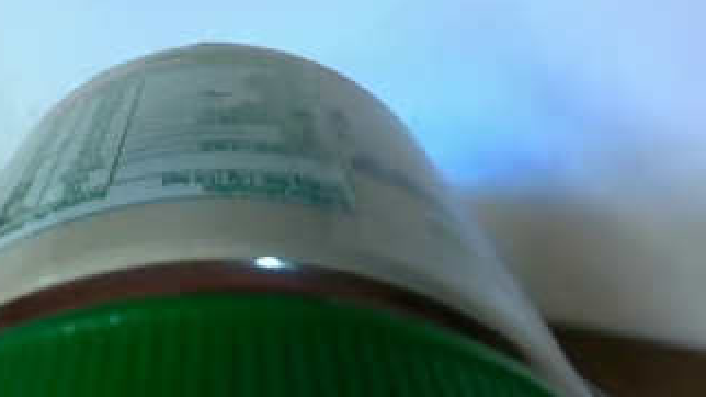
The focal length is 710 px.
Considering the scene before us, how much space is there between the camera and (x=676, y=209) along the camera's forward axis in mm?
392

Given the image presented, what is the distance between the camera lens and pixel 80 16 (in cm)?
36.2

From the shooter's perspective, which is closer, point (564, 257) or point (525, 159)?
point (525, 159)

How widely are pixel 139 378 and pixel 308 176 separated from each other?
0.092 ft

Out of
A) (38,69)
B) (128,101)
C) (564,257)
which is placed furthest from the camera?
(564,257)

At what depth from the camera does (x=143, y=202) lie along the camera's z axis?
0.205 ft

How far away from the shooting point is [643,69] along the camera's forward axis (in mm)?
330

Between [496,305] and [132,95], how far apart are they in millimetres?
47

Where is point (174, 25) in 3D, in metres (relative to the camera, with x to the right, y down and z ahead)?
(-0.092, -0.090, 0.355)

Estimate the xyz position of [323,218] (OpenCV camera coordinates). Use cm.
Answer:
(-0.3, 0.2, 6.4)

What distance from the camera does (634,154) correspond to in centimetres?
36.9

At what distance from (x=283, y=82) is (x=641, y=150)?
1.024ft

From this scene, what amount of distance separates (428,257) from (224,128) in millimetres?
25

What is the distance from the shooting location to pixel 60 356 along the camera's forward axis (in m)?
0.048

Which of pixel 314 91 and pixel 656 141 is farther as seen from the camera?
pixel 656 141

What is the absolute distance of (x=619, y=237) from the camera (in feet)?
1.367

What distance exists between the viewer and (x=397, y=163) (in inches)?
3.21

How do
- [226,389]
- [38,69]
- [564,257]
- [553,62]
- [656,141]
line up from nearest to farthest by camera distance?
[226,389]
[553,62]
[656,141]
[38,69]
[564,257]

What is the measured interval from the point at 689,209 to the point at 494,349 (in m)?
0.363

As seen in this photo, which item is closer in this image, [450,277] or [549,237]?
[450,277]

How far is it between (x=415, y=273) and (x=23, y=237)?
0.116 ft

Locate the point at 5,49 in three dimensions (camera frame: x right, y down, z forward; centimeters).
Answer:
(-20.7, -8.9, 39.1)

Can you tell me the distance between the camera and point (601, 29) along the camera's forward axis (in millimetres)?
318
